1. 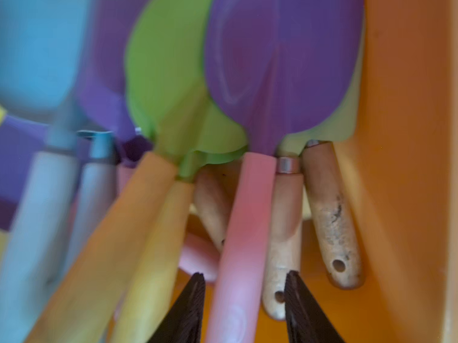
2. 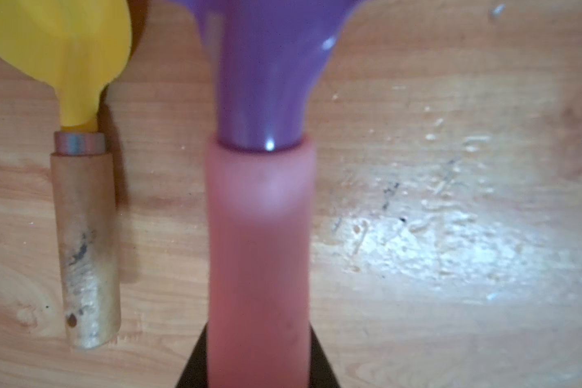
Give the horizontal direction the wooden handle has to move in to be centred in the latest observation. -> right
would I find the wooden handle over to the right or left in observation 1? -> right
